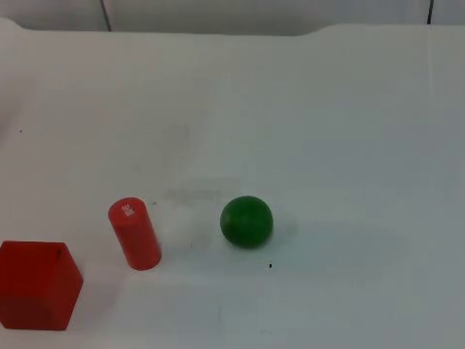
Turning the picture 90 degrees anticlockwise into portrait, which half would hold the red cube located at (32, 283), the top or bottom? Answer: bottom
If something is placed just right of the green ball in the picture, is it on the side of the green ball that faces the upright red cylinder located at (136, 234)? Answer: no
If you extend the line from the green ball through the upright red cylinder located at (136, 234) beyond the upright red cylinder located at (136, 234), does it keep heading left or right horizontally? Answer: left
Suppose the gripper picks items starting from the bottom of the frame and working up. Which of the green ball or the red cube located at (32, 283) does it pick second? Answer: the green ball
